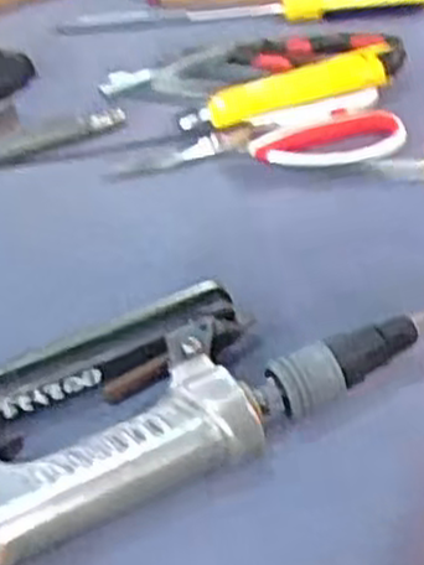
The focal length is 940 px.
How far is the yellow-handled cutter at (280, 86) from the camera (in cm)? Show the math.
Opposite edges: (180, 120), (403, 59)
True size parallel to the image plane ≈ 15.1 cm
Size in pixels = √((403 - 180)² + (120 - 59)²) = 231 px
Distance from the camera = focal length · true size / size in pixels = 940 · 15.1 / 231 = 61.4 cm
